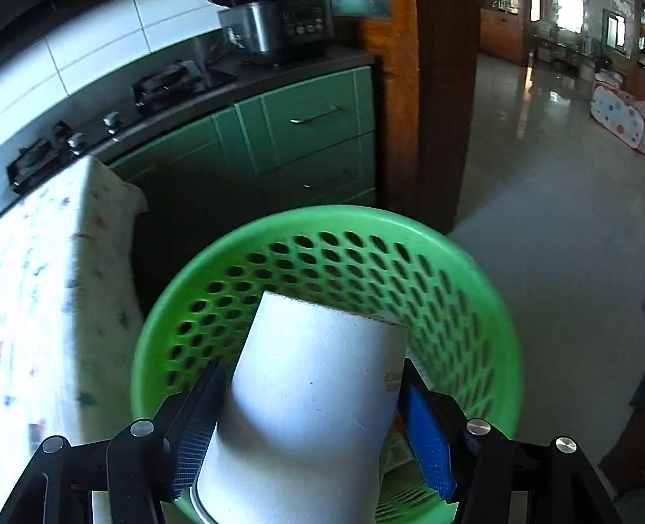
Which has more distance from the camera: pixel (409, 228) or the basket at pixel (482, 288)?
Pixel (409, 228)
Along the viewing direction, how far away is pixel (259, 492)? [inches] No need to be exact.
About 3 inches
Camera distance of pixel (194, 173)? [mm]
About 715 millimeters
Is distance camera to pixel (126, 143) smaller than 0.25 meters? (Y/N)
N
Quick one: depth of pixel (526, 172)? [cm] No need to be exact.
About 162 centimeters
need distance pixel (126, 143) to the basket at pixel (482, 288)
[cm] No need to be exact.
About 71 centimeters
